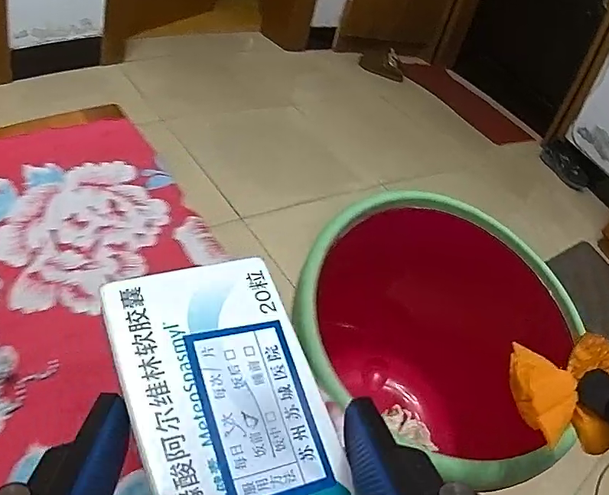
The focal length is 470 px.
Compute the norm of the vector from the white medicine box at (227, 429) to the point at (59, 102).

about 1.56 m

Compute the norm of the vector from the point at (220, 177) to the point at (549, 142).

about 1.74 m

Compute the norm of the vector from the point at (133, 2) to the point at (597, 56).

about 2.15 m

